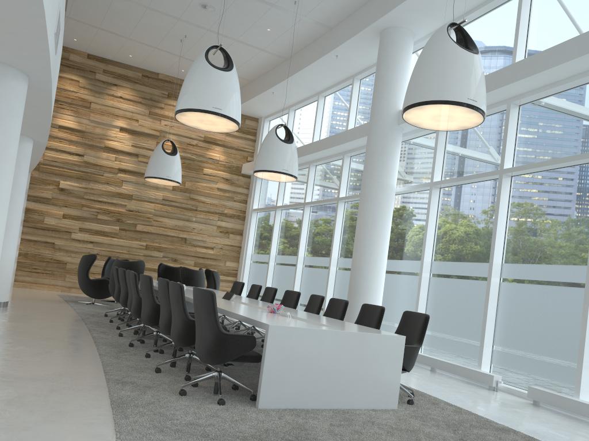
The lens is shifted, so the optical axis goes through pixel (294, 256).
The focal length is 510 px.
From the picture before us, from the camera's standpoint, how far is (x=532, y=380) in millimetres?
6818

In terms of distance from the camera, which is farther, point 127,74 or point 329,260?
point 127,74

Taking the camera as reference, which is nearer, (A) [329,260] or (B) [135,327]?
(B) [135,327]

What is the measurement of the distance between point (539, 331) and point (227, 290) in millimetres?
10585

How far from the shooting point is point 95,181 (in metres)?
14.3

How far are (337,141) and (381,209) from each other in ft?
9.15

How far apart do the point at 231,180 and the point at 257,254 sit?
250 cm

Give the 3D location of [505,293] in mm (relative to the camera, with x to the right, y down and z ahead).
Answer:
(3081, 555, 7455)

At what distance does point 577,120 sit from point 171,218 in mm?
11301

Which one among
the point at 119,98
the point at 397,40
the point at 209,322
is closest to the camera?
the point at 209,322

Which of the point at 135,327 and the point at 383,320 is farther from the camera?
the point at 383,320

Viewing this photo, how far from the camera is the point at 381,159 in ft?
31.2

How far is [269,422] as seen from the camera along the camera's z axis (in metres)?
3.99

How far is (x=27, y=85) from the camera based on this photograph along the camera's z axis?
5.94 meters

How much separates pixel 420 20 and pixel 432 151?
2.38 metres

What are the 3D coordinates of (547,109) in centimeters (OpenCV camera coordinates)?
(358, -207, 722)

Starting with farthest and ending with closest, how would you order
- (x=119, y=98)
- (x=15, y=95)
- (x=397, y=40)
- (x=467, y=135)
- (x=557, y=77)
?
(x=119, y=98) → (x=397, y=40) → (x=467, y=135) → (x=557, y=77) → (x=15, y=95)

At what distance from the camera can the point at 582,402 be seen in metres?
5.72

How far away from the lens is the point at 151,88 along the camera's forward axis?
1496 centimetres

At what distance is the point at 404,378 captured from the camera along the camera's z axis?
708cm

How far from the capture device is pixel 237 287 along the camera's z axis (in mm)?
10757

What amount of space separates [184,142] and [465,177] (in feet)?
31.5

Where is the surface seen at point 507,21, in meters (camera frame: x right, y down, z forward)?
(3.41, -3.77, 8.19)
